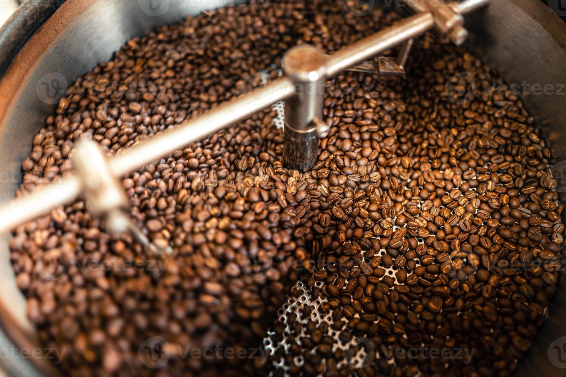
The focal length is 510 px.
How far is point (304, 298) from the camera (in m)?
0.444
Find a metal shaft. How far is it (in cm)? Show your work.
Location: (304, 105)
Edges: (299, 170), (307, 44)
Apparent size = √((307 − 299)² + (170 − 44)²) = 126 px
Actual size ≈ 9.9 cm
Distance from the camera = focal length × actual size ÷ apparent size = 510 × 9.9 ÷ 126 = 40.1 cm
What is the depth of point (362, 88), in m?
0.526
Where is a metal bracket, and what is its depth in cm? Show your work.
Location: (106, 192)
Edges: (76, 145), (154, 251)
Apparent size = √((154 − 76)² + (251 − 145)²) = 132 px
Actual size ≈ 8.6 cm
Distance from the camera = focal length × actual size ÷ apparent size = 510 × 8.6 ÷ 132 = 33.2 cm
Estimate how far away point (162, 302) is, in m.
0.355
